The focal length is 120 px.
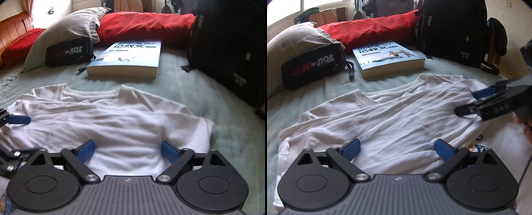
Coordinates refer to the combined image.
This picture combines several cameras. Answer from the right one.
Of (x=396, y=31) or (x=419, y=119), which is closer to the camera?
(x=419, y=119)

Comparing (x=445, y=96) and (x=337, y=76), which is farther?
(x=337, y=76)

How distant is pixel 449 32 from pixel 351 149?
0.528 metres

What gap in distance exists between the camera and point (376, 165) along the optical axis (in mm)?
115

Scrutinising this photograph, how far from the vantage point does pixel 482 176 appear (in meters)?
0.051

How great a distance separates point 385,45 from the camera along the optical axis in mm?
442

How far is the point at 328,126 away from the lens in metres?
0.161

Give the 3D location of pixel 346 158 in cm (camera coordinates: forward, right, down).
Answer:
(10.3, -4.8, 4.4)

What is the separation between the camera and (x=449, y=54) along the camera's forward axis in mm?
446

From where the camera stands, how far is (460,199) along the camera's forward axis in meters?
0.040

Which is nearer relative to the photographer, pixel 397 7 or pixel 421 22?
pixel 421 22

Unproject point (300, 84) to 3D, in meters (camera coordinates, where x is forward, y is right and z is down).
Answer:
(0.263, -0.275, -0.076)

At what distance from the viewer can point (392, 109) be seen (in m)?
0.194

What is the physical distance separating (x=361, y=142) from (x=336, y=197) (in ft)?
0.344

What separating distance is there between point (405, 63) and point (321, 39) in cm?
29.6

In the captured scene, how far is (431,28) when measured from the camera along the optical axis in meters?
0.412

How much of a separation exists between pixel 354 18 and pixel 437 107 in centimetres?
180.7
